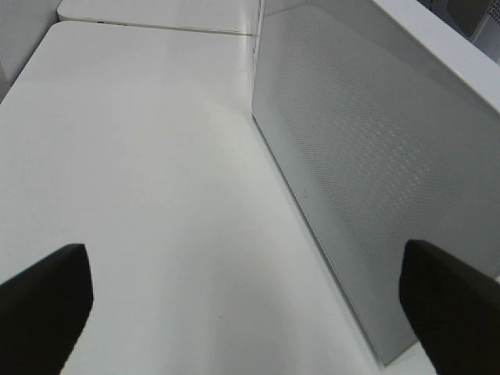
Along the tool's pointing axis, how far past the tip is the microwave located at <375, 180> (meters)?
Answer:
Something like 0.173 m.
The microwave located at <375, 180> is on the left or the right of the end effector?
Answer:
The answer is right.
